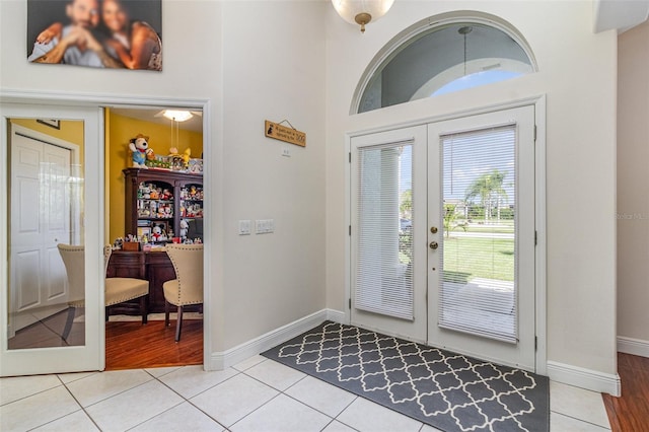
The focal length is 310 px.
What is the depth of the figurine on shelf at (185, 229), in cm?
504.3
